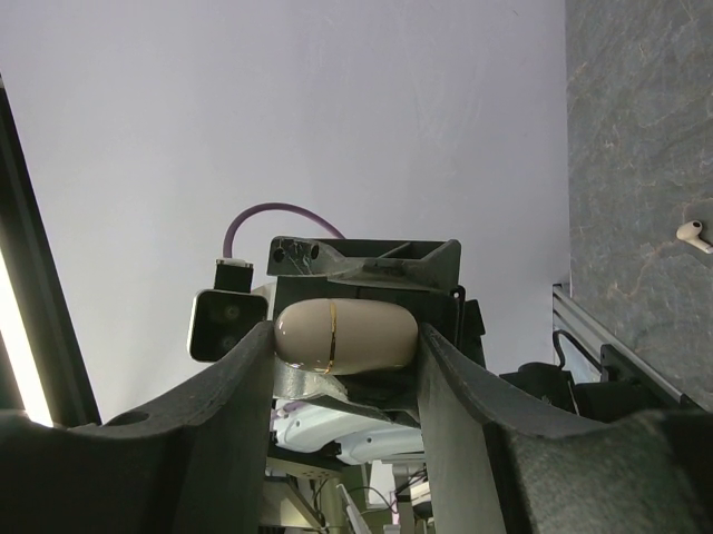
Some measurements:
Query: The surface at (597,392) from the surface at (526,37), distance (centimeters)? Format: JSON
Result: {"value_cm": 52.6}
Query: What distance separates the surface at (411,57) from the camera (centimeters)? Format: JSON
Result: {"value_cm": 68.3}
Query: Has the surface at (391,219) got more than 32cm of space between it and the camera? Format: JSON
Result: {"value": true}
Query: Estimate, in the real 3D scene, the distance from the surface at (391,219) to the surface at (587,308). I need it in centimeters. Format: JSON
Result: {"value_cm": 33.1}
